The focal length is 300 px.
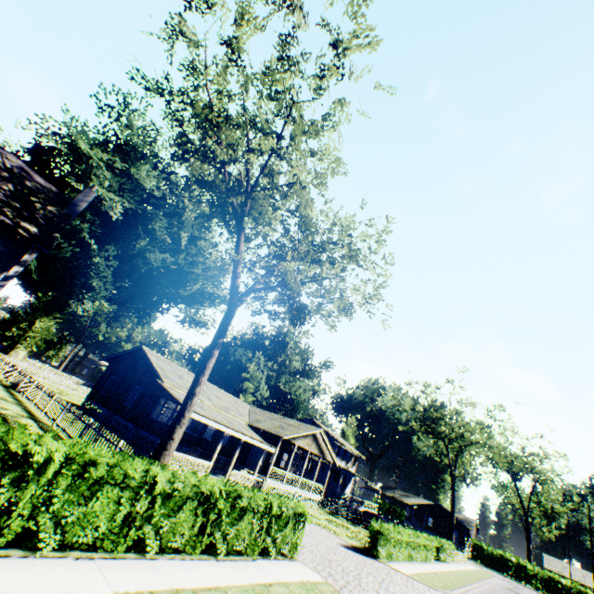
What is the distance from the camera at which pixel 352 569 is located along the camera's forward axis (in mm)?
13523

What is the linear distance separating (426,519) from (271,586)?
256ft

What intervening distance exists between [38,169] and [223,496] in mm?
41775

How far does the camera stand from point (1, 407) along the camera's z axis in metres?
15.3

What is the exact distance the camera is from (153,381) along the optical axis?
2333 centimetres

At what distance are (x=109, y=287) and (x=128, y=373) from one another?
17567 millimetres

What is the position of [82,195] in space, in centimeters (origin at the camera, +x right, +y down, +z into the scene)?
(-1272, -602, 1758)

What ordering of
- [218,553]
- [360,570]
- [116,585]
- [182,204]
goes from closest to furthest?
[116,585] < [218,553] < [360,570] < [182,204]

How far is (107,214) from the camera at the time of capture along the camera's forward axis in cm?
4075

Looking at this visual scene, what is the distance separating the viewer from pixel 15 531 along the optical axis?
555 centimetres

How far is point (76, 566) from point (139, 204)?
4848 centimetres

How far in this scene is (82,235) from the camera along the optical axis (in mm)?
36344

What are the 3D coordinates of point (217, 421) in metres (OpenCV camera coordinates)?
(-5.50, 8.65, 20.58)

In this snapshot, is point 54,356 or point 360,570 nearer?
point 360,570

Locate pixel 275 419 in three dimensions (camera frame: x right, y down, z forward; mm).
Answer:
(-2296, 12848, 31266)

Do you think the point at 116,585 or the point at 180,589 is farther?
the point at 180,589

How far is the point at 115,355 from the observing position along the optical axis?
28219mm

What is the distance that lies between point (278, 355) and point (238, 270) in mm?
54696

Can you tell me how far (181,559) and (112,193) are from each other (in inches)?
1581

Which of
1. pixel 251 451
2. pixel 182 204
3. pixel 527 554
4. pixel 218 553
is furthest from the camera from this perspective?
pixel 527 554

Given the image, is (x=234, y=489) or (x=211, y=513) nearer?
(x=211, y=513)

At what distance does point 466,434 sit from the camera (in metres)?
46.1

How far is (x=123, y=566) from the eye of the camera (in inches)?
243
